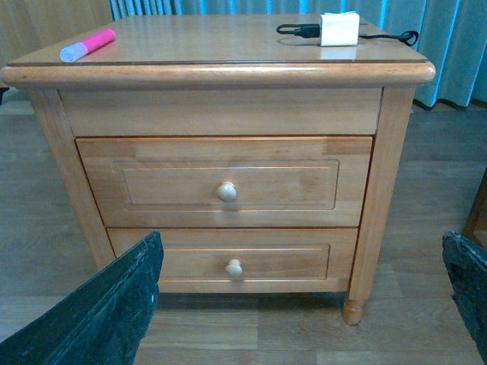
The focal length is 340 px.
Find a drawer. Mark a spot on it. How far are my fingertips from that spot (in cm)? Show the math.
Where the fingertips would meet: pixel (295, 240), depth ≈ 10.0 cm
Drawer: pixel (151, 182), depth ≈ 45.2 cm
Ahead = object depth - fingertip depth = 45.2 - 10.0 = 35.2 cm
Right of the fingertips ≈ -16.4 cm
Down from the fingertips ≈ 0.3 cm
Total distance = √(ahead² + right² + down²) = √(35.2² + (-16.4)² + 0.3²) = 38.8 cm
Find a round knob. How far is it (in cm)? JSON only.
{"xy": [227, 193], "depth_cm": 43.9}
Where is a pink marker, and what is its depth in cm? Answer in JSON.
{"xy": [78, 50], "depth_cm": 38.3}
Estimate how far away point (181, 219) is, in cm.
48.6
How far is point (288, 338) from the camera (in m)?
0.614
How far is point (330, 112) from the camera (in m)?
0.400
